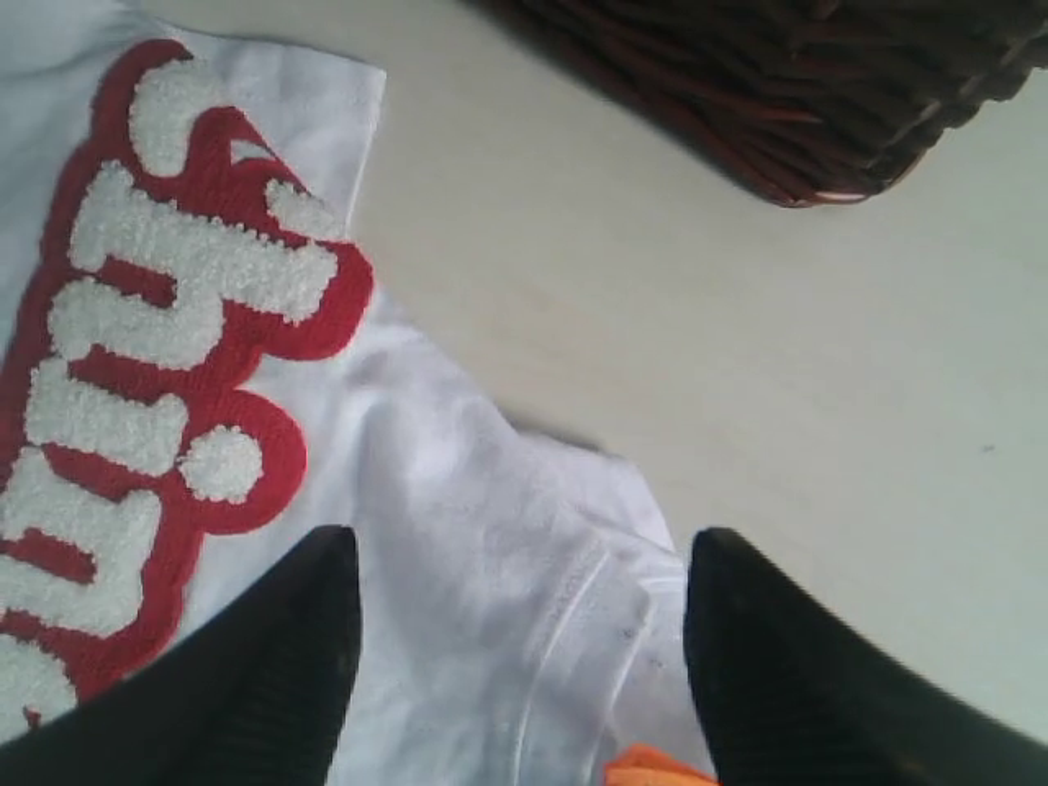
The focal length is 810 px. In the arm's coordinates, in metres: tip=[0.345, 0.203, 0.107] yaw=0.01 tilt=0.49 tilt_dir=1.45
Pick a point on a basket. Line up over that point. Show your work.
Basket: at (816, 99)
Spot straight below the gripper: (488, 529)
Gap right in the picture ~ 0.080 m
Gap up in the picture ~ 0.115 m
Picture right, in the arm's axes = (cos(yaw), sin(yaw)) = (cos(0.01), sin(0.01)) = (1.000, 0.010)
Picture up, in the arm's axes = (-sin(yaw), cos(yaw)) = (-0.010, 1.000)
Move = gap right * picture right + gap up * picture up = 0.080 * (1.000, 0.010) + 0.115 * (-0.010, 1.000) = (0.079, 0.116) m
Goal = tip + move = (0.345, 0.203) + (0.079, 0.116) = (0.424, 0.319) m
Length of the move = sqrt(0.079**2 + 0.116**2) = 0.140 m
Lined up to begin with (within 0.02 m)? 0.140 >= 0.02, so no
